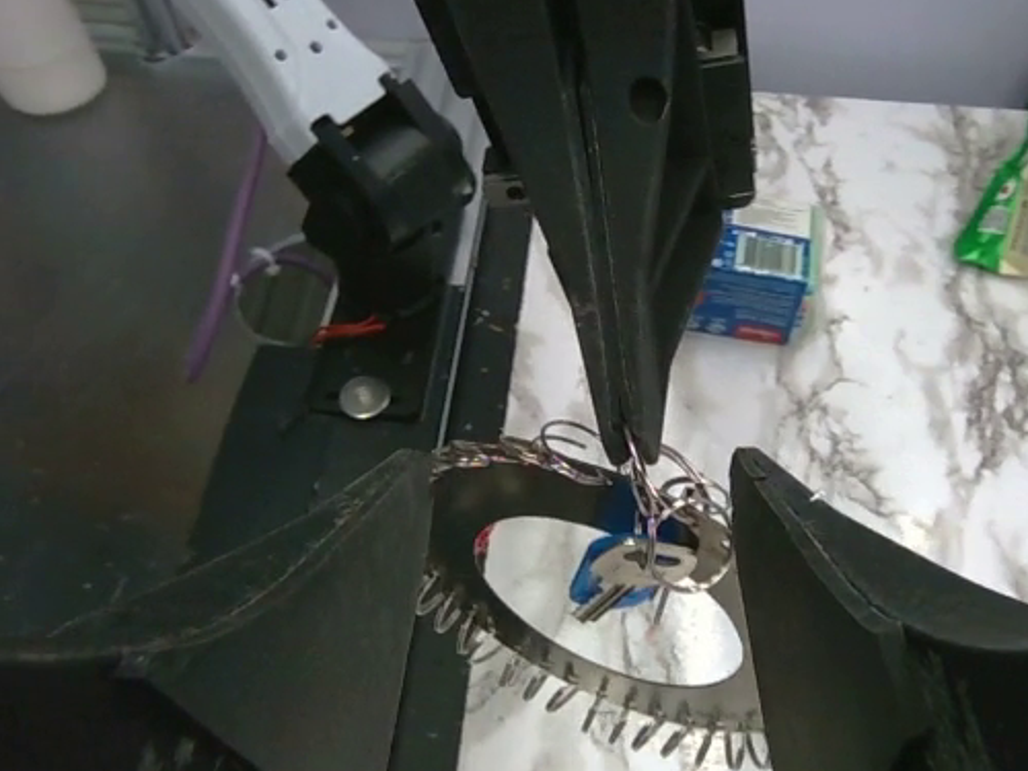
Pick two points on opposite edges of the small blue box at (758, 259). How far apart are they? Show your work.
Physical size ≈ 8.6 cm
Edges: (746, 337), (768, 204)
Size in pixels = √((768 - 746)² + (337 - 204)²) = 135 px
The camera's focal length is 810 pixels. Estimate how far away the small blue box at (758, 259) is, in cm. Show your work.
Depth = focal length × physical size / size in pixels = 810 × 8.6 / 135 = 51.6 cm
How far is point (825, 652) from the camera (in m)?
0.082
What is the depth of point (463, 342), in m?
0.528
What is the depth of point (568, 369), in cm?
51.5
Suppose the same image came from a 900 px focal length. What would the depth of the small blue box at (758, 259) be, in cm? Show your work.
Depth = focal length × physical size / size in pixels = 900 × 8.6 / 135 = 57.3 cm
